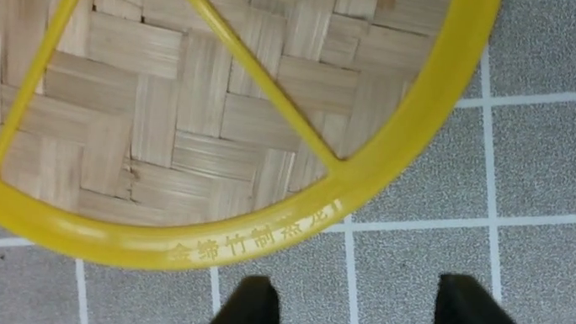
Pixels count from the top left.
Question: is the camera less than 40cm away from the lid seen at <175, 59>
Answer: Yep.

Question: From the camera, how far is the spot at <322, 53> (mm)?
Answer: The spot at <322, 53> sits about 222mm away.

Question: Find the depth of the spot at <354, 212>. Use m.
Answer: The depth is 0.250m.

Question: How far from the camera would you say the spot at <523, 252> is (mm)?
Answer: It's roughly 242mm from the lens.

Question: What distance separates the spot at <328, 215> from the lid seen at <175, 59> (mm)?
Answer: They're about 66mm apart.

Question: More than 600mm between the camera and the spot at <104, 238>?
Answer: Nope.

